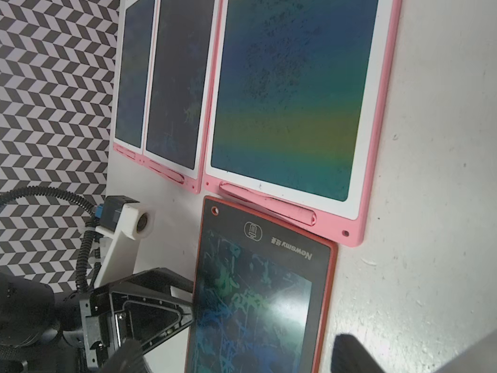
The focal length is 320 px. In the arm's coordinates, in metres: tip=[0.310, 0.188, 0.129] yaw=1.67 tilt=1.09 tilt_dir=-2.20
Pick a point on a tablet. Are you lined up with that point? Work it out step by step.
Tablet: pixel (265, 264)
Going straight down, the gripper lands at: (206, 351)
Offset right in the image ≈ -0.100 m (measured in the arm's xy plane; from this camera angle, the point appears right of the landing spot)
Offset up in the image ≈ 0.007 m
Image right, in the arm's axes = (cos(yaw), sin(yaw)) = (cos(1.67), sin(1.67)) = (-0.099, 0.995)
Image up, in the arm's axes = (-sin(yaw), cos(yaw)) = (-0.995, -0.099)
Move = offset right × image right + offset up × image up = -0.100 × (-0.099, 0.995) + 0.007 × (-0.995, -0.099) = (0.003, -0.100) m
Goal = tip + move = (0.310, 0.188) + (0.003, -0.100) = (0.313, 0.088) m
Distance to move = √(0.003² + (-0.100)²) = 0.100 m
Lined up (within 0.02 m)? 0.100 ≥ 0.02, so no
